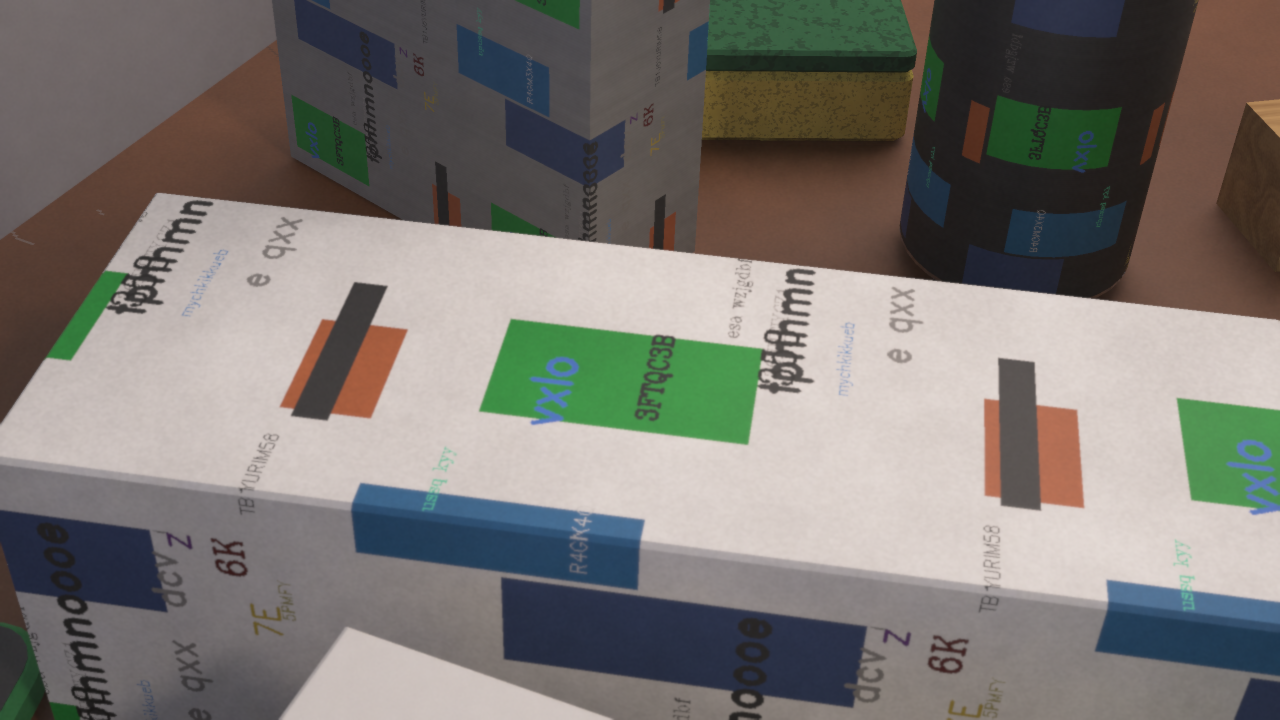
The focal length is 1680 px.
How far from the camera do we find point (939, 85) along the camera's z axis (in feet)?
1.17

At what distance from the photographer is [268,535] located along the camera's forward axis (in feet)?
0.78

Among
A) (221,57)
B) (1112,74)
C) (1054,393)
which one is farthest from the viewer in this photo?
(221,57)

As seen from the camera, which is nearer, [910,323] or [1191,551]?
[1191,551]

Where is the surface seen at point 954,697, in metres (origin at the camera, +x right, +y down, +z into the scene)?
(0.045, 0.048, 0.238)

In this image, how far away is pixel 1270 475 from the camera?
0.796 ft

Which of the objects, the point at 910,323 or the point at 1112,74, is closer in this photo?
the point at 910,323

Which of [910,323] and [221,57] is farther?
[221,57]

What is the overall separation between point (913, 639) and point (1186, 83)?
0.906 feet

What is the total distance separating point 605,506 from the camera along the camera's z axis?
234mm

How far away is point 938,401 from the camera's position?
0.25m

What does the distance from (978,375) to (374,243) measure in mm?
101

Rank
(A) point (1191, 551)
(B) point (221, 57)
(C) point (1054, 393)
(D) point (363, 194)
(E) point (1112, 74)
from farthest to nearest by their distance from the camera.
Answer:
1. (B) point (221, 57)
2. (D) point (363, 194)
3. (E) point (1112, 74)
4. (C) point (1054, 393)
5. (A) point (1191, 551)

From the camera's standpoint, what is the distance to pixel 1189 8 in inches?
13.20

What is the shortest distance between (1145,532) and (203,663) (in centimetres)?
14.2

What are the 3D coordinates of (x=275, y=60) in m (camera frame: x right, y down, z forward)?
(-0.098, -0.081, 0.453)

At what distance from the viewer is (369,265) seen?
0.28 meters

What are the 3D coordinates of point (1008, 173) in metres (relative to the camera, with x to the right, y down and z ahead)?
(0.077, -0.039, 0.352)

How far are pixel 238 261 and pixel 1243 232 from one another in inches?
9.70

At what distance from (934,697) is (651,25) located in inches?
6.14

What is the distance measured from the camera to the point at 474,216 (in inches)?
14.82

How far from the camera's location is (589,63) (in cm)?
32.7
